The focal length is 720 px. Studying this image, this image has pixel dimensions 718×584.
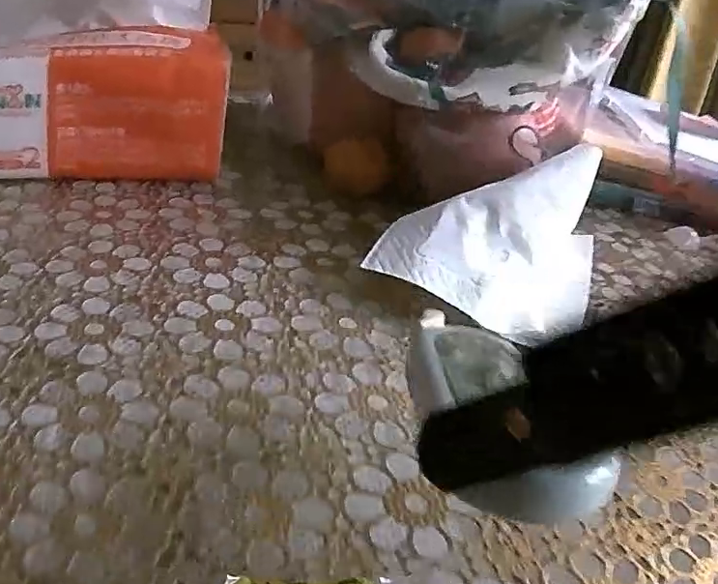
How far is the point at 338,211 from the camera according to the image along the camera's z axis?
0.364 meters

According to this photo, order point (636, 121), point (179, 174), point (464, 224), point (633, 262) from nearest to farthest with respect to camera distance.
point (464, 224) → point (179, 174) → point (633, 262) → point (636, 121)

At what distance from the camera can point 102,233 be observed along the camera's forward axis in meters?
0.311

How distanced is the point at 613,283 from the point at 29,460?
28.8cm

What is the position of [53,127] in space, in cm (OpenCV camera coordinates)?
(-14.6, -8.6, 32.7)

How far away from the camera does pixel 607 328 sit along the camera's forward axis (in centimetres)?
10.1

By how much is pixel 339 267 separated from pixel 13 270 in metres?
0.140

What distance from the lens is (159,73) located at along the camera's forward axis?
327 mm

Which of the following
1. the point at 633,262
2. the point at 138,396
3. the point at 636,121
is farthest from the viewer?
the point at 636,121

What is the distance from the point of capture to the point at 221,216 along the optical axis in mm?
340

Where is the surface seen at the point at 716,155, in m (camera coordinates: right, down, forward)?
(0.249, -0.105, 0.460)

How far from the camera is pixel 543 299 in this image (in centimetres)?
31.4

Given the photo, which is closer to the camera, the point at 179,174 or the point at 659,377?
the point at 659,377

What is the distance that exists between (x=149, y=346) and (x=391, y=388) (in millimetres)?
88

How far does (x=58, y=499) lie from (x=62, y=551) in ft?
0.062

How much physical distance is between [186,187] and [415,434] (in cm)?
19.2

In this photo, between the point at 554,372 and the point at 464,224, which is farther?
the point at 464,224

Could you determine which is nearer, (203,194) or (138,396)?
(138,396)

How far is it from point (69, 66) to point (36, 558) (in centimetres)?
23.7

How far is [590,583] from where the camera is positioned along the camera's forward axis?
0.643ft

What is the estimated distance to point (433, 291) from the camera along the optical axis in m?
0.293

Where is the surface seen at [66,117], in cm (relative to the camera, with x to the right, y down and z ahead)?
(-13.9, -8.9, 32.6)

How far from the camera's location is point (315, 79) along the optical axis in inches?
14.44
